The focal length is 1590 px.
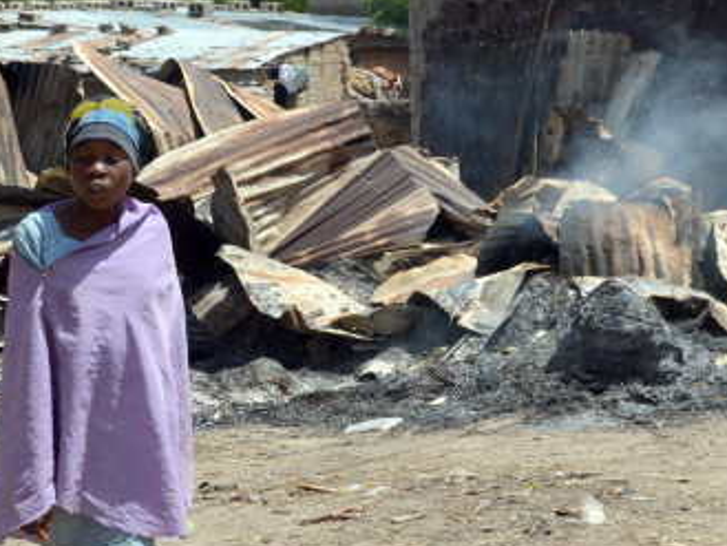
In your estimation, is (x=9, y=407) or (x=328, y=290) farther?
(x=328, y=290)

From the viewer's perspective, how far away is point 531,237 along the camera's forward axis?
329 inches

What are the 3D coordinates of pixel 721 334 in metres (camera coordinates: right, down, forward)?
(1.72, 0.30, 7.84)

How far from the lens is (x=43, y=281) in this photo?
321cm

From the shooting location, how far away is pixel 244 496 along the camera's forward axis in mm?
5923

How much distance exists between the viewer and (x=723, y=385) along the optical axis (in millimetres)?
7007

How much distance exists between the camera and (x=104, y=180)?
323 cm

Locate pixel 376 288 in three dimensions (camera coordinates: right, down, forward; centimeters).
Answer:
(7, 8, 872)

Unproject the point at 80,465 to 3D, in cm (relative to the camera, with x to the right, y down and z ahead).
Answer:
(-57, 39, 318)

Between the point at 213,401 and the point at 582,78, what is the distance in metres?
4.48

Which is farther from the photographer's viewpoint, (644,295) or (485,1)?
(485,1)

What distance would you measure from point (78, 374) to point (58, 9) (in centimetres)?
2759

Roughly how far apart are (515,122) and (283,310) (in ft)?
13.1

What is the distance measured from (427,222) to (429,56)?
3176 mm

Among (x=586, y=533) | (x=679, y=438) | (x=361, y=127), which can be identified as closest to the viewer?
(x=586, y=533)

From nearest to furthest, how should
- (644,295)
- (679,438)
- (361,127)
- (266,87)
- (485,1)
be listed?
1. (679,438)
2. (644,295)
3. (361,127)
4. (485,1)
5. (266,87)

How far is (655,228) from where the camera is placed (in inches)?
320

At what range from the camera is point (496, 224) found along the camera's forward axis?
8466mm

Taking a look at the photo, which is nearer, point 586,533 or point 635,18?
point 586,533

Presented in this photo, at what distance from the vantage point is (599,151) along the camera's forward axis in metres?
10.8

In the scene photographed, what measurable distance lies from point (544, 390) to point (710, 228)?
1924 millimetres

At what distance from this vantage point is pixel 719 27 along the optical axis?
10.9 metres

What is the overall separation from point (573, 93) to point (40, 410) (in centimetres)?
829
